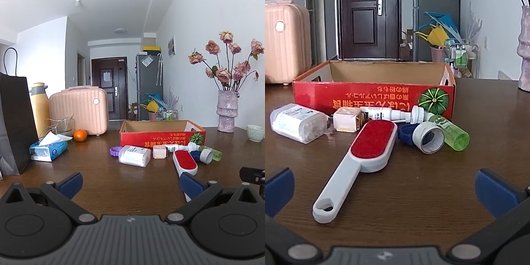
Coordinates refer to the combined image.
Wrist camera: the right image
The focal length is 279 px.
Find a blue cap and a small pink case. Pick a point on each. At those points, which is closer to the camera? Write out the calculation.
Blue cap: pixel (406, 134), depth ~ 44.3 cm
Small pink case: pixel (348, 120), depth ~ 49.5 cm
Depths: 44.3 < 49.5
Closer: blue cap
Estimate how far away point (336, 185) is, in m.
0.322
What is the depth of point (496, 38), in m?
1.796
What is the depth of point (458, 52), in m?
2.159
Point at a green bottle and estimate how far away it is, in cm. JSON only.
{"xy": [450, 133], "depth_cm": 43.1}
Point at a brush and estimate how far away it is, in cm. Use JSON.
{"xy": [361, 160], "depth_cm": 36.6}
